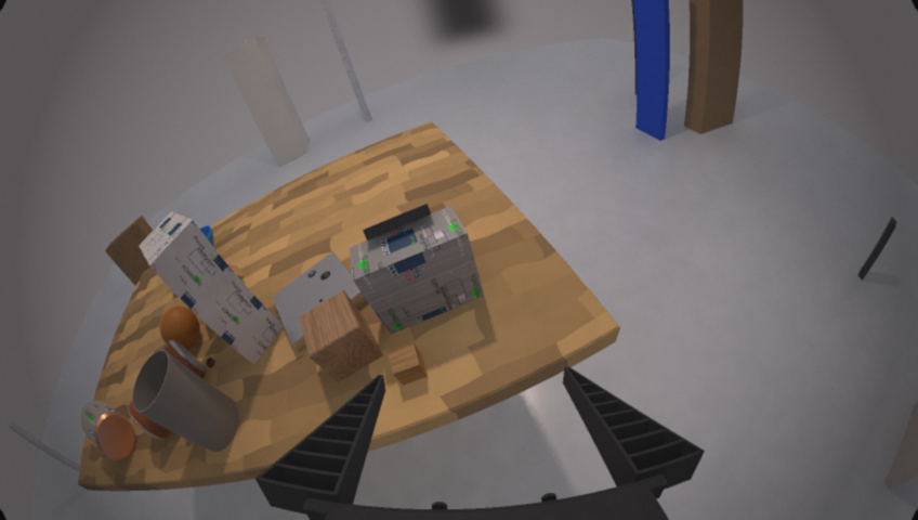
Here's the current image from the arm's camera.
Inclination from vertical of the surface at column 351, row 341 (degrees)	0 deg
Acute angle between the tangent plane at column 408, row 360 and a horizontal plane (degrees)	0 deg
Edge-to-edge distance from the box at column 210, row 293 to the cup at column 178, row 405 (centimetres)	5.1 cm
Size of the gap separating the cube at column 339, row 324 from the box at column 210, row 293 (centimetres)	7.9 cm
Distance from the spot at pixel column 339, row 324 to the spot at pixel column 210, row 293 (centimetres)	15.0 cm
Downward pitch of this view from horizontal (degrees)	44 deg
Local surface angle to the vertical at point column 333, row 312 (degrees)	90 deg
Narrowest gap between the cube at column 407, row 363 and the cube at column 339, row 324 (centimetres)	1.8 cm
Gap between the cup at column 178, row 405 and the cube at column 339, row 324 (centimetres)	13.3 cm
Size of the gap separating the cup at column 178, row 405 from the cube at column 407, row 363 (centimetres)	20.0 cm
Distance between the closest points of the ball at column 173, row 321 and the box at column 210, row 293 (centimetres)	2.8 cm
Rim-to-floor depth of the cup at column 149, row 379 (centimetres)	10.0 cm
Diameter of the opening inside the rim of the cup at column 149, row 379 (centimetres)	6.8 cm
